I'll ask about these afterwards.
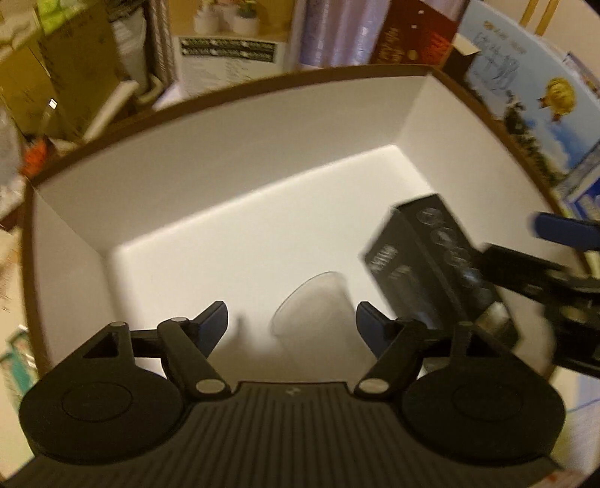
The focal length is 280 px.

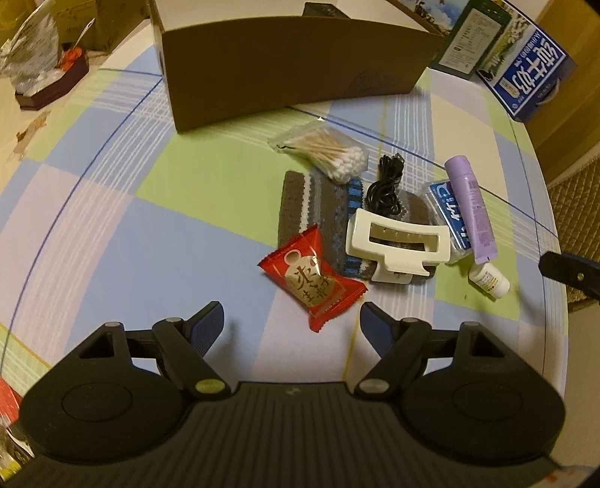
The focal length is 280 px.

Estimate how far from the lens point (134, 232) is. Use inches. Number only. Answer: 8.1
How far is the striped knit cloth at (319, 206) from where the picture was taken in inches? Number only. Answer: 9.0
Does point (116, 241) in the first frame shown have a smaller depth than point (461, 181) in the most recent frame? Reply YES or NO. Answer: YES
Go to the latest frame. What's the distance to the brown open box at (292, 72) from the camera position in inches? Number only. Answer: 9.6
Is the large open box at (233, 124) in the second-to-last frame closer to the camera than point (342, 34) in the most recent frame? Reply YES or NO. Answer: YES
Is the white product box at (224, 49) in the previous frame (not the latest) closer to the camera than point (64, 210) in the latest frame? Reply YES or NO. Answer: NO
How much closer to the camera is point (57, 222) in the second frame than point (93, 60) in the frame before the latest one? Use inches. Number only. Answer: 16.1
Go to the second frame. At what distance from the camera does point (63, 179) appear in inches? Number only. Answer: 8.2
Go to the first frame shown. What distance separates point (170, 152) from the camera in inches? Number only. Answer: 6.5
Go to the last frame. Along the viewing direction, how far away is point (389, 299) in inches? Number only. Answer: 8.9
